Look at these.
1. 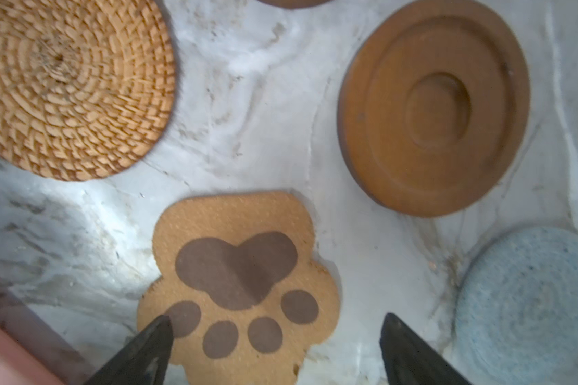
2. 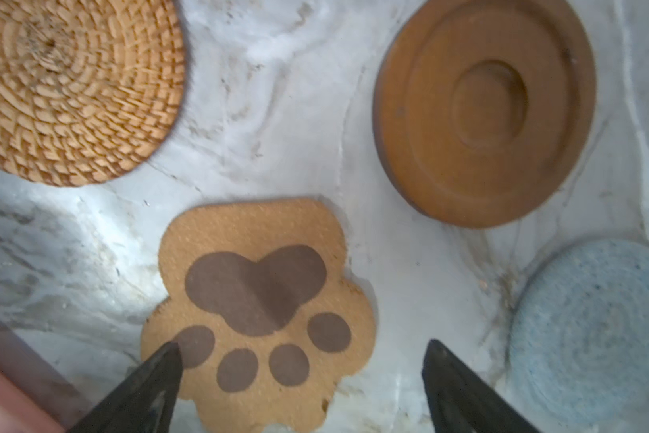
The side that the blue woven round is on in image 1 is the right.
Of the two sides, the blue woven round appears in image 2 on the right.
